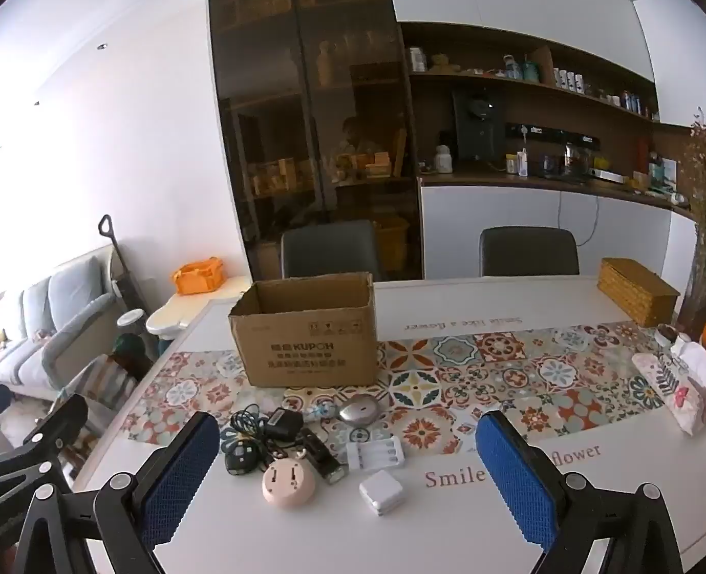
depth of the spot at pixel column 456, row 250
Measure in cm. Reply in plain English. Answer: The range from the camera to the spot at pixel column 456, row 250 is 131.0 centimetres.
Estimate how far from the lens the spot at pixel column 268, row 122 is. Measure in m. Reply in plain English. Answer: The estimated depth of the spot at pixel column 268, row 122 from the camera is 1.270 metres.
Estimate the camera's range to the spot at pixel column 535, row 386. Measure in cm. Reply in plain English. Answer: The camera is separated from the spot at pixel column 535, row 386 by 45.9 centimetres.
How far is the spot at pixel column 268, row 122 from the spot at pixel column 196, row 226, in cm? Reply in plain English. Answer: The distance from the spot at pixel column 268, row 122 to the spot at pixel column 196, row 226 is 87.2 centimetres.
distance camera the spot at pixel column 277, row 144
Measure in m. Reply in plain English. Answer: From where the picture was taken, the spot at pixel column 277, row 144 is about 1.330 metres away.
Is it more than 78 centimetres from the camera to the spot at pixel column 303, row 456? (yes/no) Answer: No.
